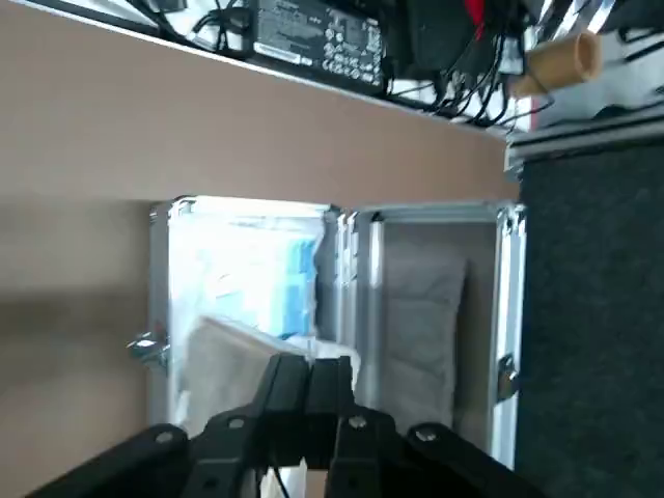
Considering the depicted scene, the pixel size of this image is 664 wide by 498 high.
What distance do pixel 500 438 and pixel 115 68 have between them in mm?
464

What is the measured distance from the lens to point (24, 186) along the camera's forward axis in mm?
350

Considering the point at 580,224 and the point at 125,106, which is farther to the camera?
the point at 580,224

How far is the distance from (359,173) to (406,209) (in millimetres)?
219

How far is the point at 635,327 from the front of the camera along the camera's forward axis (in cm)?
63.1

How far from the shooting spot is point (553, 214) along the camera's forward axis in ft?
2.481

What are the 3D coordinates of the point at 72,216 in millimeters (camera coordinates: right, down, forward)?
(-245, -34, 370)

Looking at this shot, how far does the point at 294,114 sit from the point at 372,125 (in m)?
0.124

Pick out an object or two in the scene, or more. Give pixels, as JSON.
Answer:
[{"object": "pale packet", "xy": [233, 358]}]

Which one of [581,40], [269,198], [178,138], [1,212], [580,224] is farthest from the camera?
[580,224]

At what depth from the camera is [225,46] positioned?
0.448 m

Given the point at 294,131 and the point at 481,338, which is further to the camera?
the point at 294,131

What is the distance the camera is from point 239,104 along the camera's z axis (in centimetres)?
45.4

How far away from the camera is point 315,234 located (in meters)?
0.401

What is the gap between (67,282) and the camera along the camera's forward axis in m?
0.370

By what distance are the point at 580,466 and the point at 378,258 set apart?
1.964 feet

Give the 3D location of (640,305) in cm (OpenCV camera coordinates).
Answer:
(48.2, 8.3, 62.8)

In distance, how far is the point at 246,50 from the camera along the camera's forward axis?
450 millimetres
